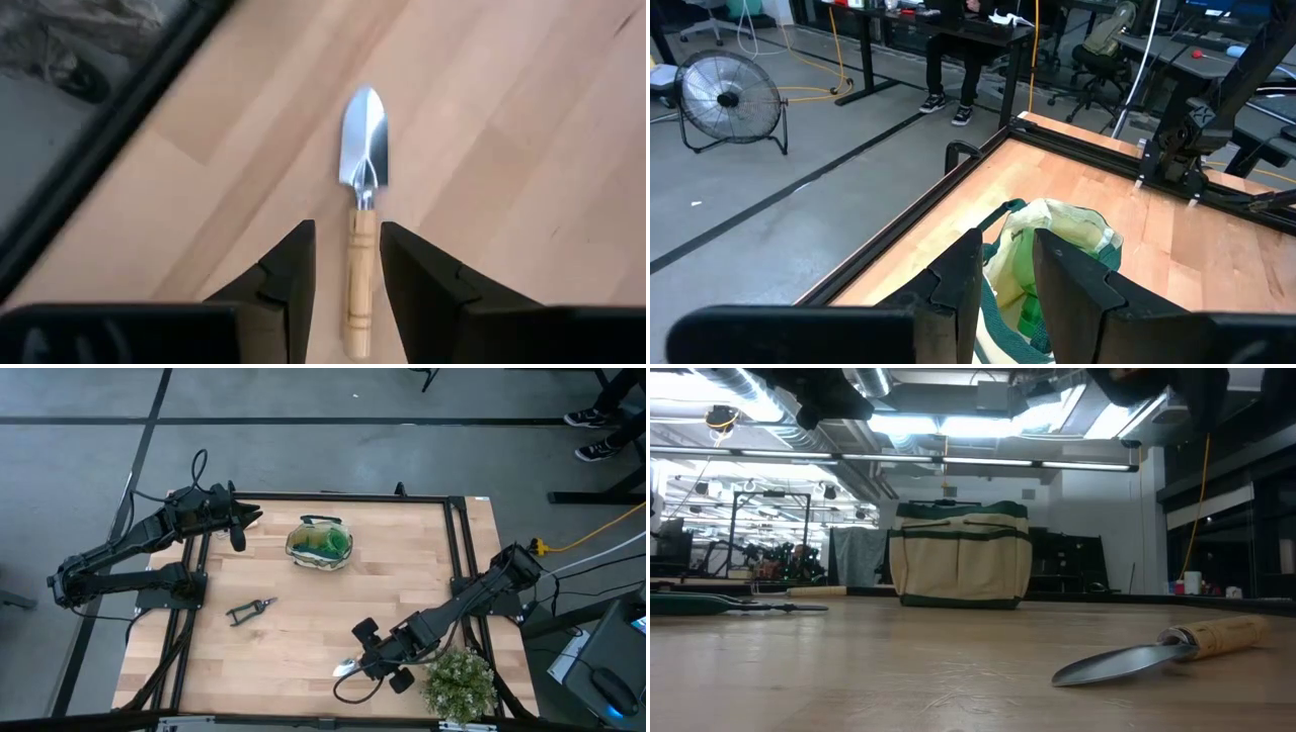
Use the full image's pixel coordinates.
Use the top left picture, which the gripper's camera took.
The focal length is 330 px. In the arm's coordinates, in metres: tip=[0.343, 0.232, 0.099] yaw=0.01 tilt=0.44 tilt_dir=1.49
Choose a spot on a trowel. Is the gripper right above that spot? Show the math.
Trowel: at (362, 232)
Going straight down, the gripper lands at: (330, 221)
Gap right in the picture ≈ 0.022 m
Gap up in the picture ≈ -0.007 m
Picture right, in the arm's axes = (cos(yaw), sin(yaw)) = (cos(0.01), sin(0.01)) = (1.000, 0.010)
Picture up, in the arm's axes = (-sin(yaw), cos(yaw)) = (-0.010, 1.000)
Move = gap right × picture right + gap up × picture up = 0.022 × (1.000, 0.010) + (-0.007) × (-0.010, 1.000) = (0.022, -0.007) m
Goal = tip + move = (0.343, 0.232) + (0.022, -0.007) = (0.365, 0.225) m
Length of the move = √(0.022² + (-0.007)²) = 0.023 m
Lined up (within 0.02 m)? 0.023 ≥ 0.02, so no
